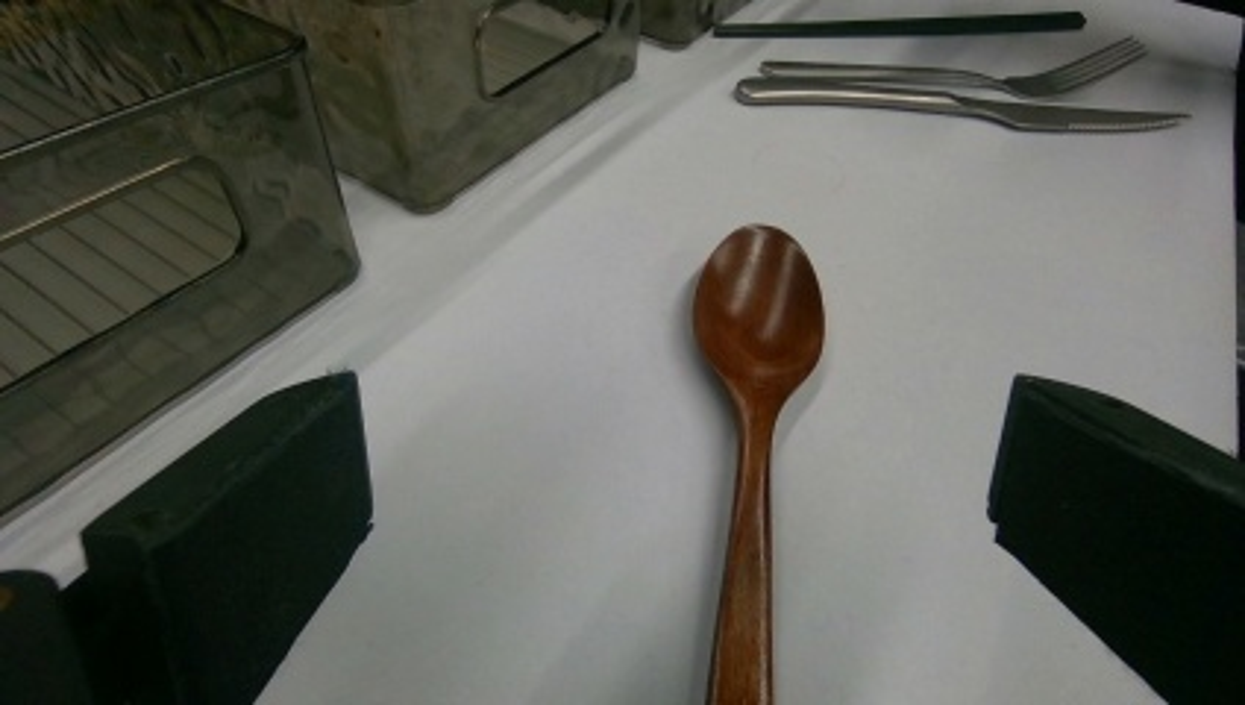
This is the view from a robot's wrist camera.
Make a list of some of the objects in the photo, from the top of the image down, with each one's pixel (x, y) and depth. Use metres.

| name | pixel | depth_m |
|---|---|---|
| silver metal fork | [1126, 51] | 0.366 |
| silver metal knife | [767, 89] | 0.308 |
| transparent gray plastic bin | [421, 98] | 0.209 |
| transparent gray plastic bin | [171, 201] | 0.231 |
| brown wooden spoon | [759, 315] | 0.196 |

